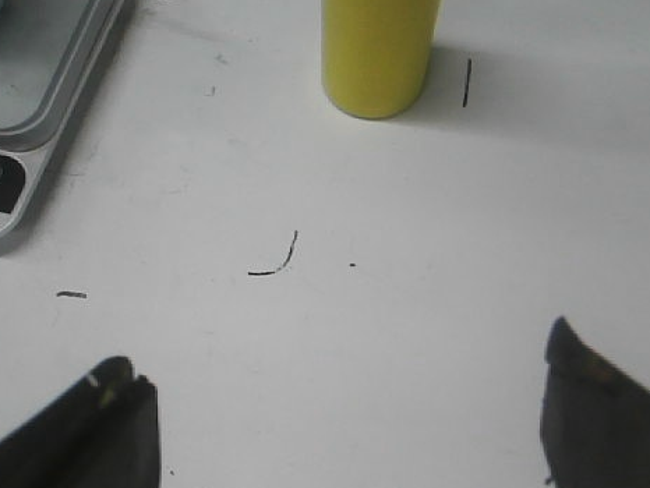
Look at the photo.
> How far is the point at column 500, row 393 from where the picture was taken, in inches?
about 13.5 in
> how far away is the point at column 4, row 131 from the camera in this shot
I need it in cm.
about 36.4 cm
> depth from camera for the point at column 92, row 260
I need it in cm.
about 37.2 cm
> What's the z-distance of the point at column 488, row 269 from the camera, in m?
about 0.372 m
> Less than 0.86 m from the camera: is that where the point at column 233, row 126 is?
yep
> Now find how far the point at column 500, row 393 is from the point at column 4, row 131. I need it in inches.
about 11.4 in
